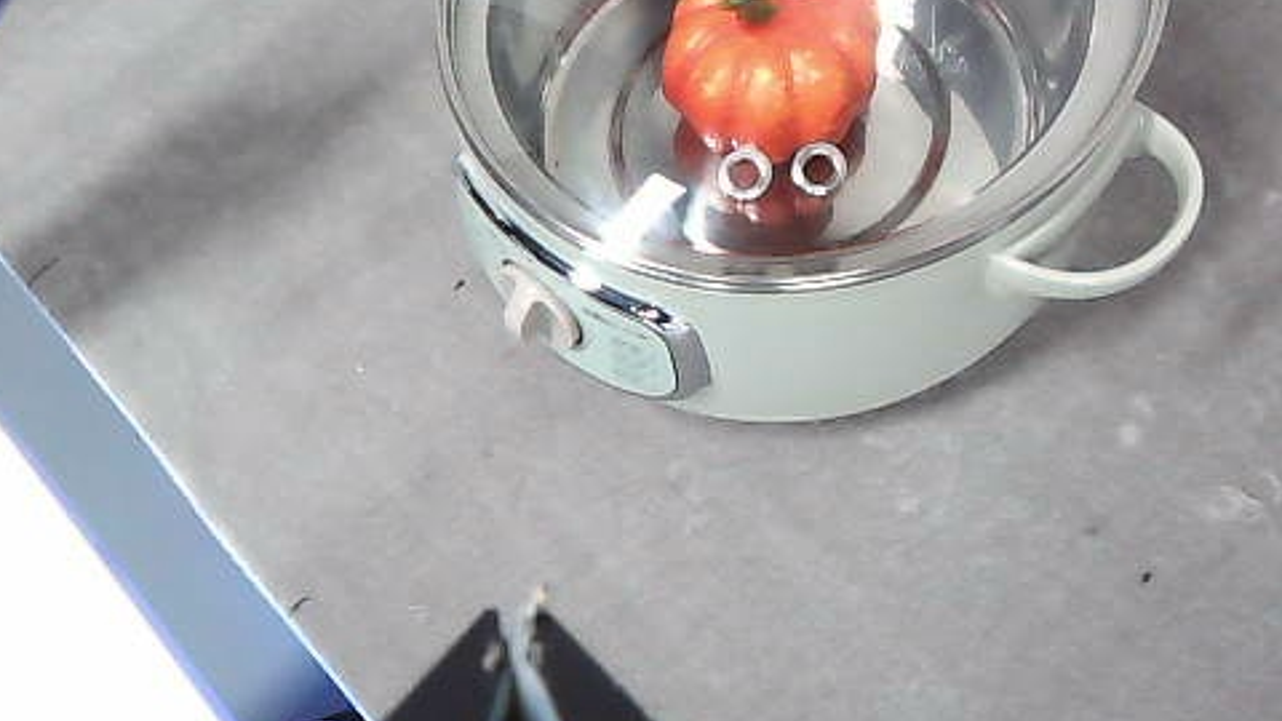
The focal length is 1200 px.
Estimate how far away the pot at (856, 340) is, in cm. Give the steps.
True size ≈ 22.0 cm
Opposite edges: (450, 96), (1133, 96)
Apparent size = 1133 − 450 = 683 px
Distance = focal length × true size / apparent size = 1200 × 22.0 / 683 = 38.7 cm
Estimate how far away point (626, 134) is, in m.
0.516
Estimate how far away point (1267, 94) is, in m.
0.503
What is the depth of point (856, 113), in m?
0.447
